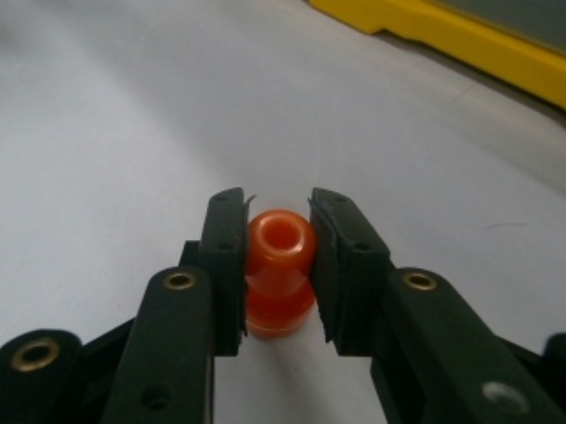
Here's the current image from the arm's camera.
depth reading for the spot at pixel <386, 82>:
0.209 m.
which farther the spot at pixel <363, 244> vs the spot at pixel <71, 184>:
The spot at pixel <71, 184>.
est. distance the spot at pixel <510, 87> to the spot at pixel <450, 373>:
0.208 m.
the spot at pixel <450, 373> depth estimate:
0.051 m.
